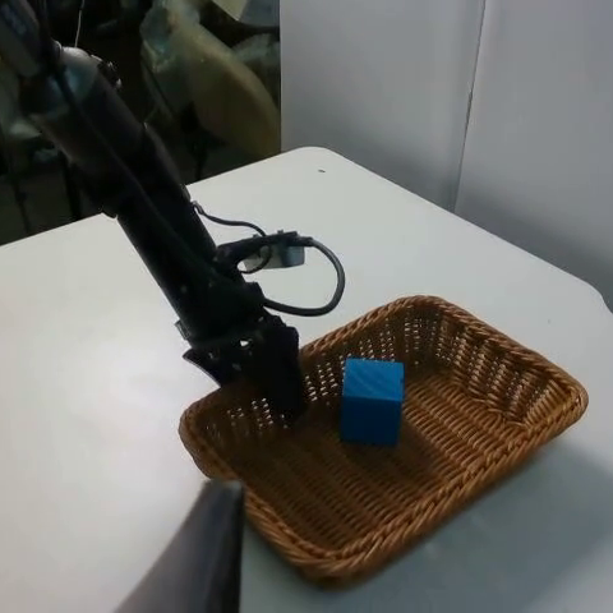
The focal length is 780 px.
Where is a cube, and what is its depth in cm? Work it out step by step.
Location: (372, 397)
Opposite edges: (369, 443), (376, 359)
Span in pixels = sqrt((376 - 369)^2 + (443 - 359)^2) = 84 px
Actual span: about 7.1 cm
Depth = focal length * actual span / span in pixels = 780 * 7.1 / 84 = 65.9 cm
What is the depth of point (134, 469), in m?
0.647
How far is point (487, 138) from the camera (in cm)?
99.0
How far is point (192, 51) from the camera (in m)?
2.150
